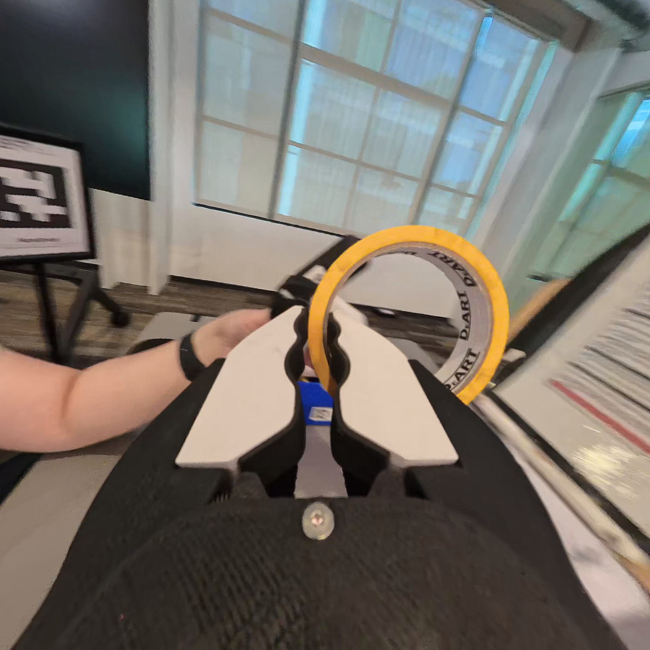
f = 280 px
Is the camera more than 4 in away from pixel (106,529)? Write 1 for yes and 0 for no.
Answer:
0
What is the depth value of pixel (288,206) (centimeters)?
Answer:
The depth of pixel (288,206) is 277.6 cm.
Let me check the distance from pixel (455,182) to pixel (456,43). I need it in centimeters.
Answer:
distance from pixel (455,182) to pixel (456,43) is roughly 110.4 cm
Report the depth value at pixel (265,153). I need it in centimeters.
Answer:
Pixel (265,153) sits 254.0 cm from the camera.
